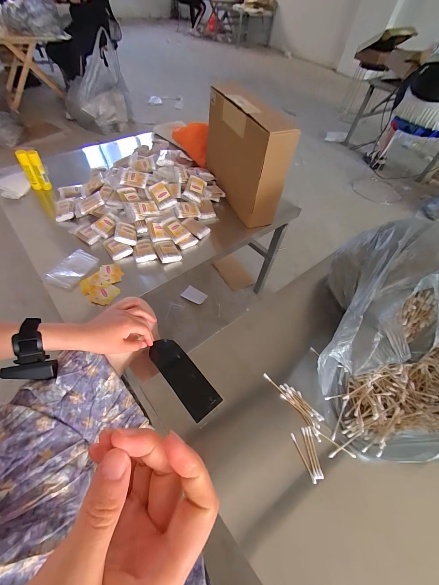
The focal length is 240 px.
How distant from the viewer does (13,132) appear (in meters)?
1.838

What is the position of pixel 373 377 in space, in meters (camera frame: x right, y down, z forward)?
(0.272, 0.152, 0.450)

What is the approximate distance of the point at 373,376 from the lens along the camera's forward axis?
1.477 feet

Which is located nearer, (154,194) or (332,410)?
(332,410)

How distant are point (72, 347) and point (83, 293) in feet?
0.679

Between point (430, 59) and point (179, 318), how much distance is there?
6.521 ft

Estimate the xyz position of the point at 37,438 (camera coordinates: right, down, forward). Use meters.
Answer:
(-0.255, 0.204, 0.316)

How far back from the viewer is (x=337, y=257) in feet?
1.938

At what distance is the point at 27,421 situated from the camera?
0.322m

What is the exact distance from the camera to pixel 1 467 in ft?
0.937

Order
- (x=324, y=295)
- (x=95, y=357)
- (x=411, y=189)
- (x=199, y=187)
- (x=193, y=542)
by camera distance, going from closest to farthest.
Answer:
(x=193, y=542) → (x=95, y=357) → (x=324, y=295) → (x=199, y=187) → (x=411, y=189)

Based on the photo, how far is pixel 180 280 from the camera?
1.162m

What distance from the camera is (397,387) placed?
1.471ft

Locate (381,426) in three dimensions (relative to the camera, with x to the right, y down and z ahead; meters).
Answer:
(0.273, 0.230, 0.428)

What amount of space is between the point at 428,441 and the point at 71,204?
0.971 metres

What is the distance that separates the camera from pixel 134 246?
642 mm

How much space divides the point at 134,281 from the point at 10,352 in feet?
0.984

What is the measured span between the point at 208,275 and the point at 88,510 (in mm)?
1107

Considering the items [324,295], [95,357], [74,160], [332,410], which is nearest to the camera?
[95,357]

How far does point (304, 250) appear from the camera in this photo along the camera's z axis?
180.8 centimetres

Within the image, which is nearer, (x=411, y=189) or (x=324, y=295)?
(x=324, y=295)

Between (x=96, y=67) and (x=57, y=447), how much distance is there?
9.060ft

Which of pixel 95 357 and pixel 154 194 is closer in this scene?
pixel 95 357
